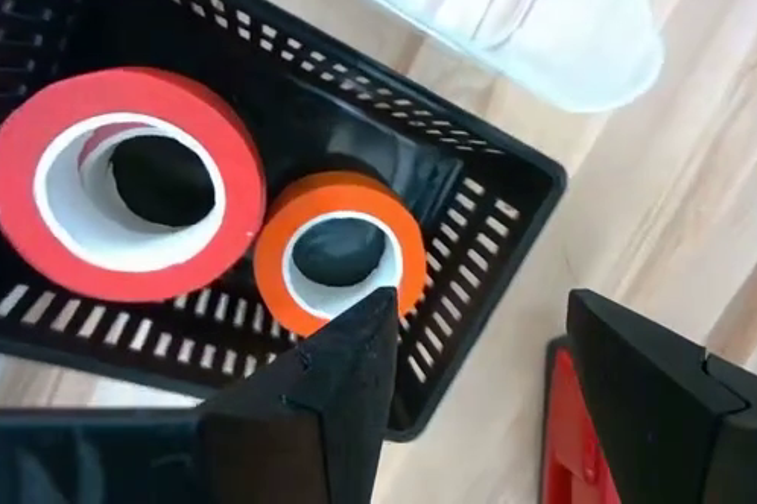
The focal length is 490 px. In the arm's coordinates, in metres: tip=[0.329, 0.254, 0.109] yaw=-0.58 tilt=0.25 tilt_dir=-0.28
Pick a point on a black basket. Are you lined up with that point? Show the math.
Black basket: pixel (476, 217)
Spot straight below the gripper: (422, 234)
Gap right in the image: about 0.021 m
Gap up in the image: about 0.004 m
Image right, in the arm's axes = (cos(yaw), sin(yaw)) = (cos(-0.58), sin(-0.58)) = (0.836, -0.548)
Image up, in the arm's axes = (-sin(yaw), cos(yaw)) = (0.548, 0.836)
Move = gap right * image right + gap up * image up = 0.021 * (0.836, -0.548) + 0.004 * (0.548, 0.836) = (0.020, -0.008) m
New position = tip + move = (0.329, 0.254) + (0.020, -0.008) = (0.349, 0.246) m
Distance to move = sqrt(0.020^2 + (-0.008)^2) = 0.022 m
Lined up (within 0.02 m)? 0.022 >= 0.02, so no
